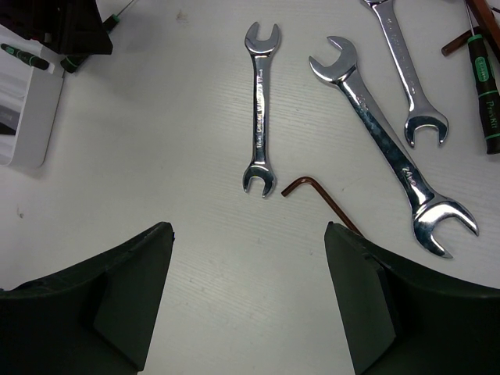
**Question:** Packing a shelf left to right in the order shown in the photo, does the large wrench near <431, 207> go in before or after the small wrench near <261, 50>?
**Answer:** after

**Question:** Suppose the stored screwdriver near <488, 97> stays put and the small wrench near <261, 50> is blown away from it. Would the small wrench near <261, 50> drift to the right in the photo?
**Answer:** no

**Question:** Holding the large wrench near <431, 207> still, which way must the gripper be shifted, left or right as the camera sees it, to end up at the large wrench near <431, 207>?
**Answer:** right

**Question:** In a list sorted by increasing x-coordinate, would an object exactly at the image centre come after or before the stored screwdriver near <488, 97>?
**Answer:** before

